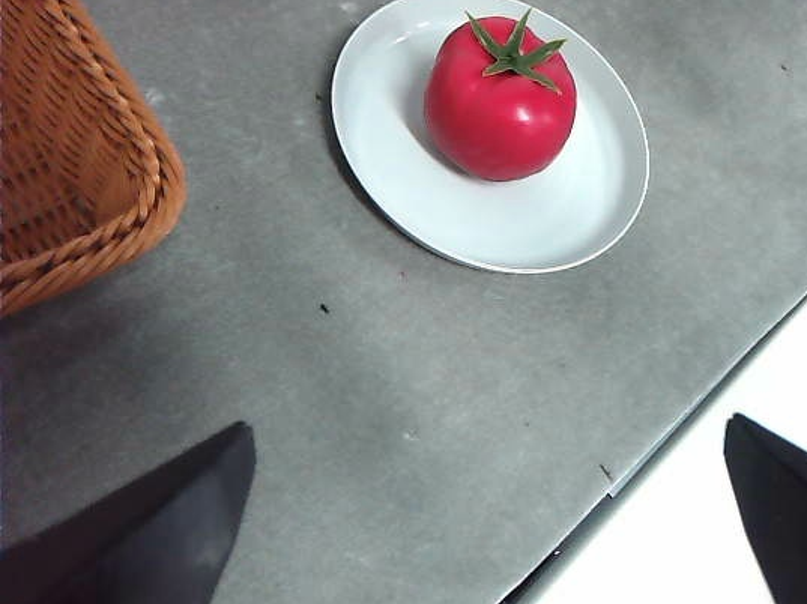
**In the image, to move the plate at (549, 220) to the tomato at (499, 114), is the direction down or up?**
up

**As the image shows it, is the wicker basket at (92, 170) left or right of the plate at (549, 220)?**
left

**right or left: where does the tomato at (499, 114) have to go to get to the wicker basket at (92, 170)?**
left

**Would a 9 cm advance of the gripper push its fingertips past the spot where they're even with the wicker basket at (92, 170)? Reply YES or NO.**
NO

